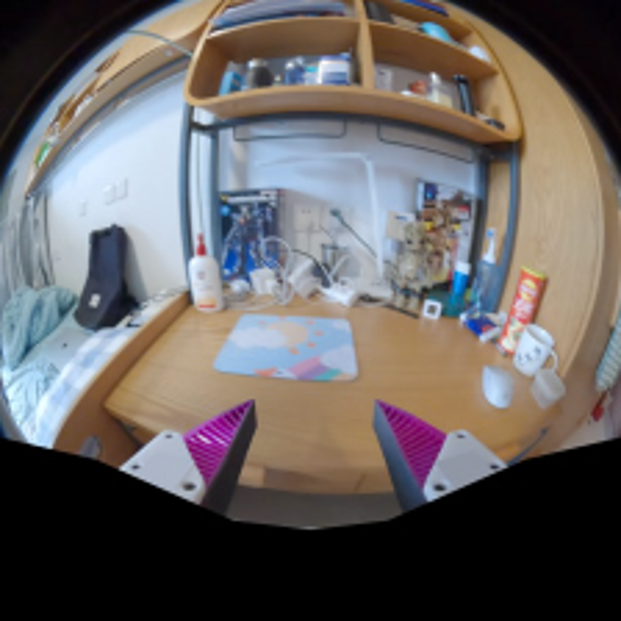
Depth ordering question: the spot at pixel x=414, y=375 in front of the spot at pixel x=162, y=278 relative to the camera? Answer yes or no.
yes
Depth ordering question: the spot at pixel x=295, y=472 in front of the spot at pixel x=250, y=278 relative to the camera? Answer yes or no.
yes
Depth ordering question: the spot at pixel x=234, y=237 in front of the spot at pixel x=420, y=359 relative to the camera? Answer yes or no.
no
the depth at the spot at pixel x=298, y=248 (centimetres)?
Somewhere near 76.3 cm.
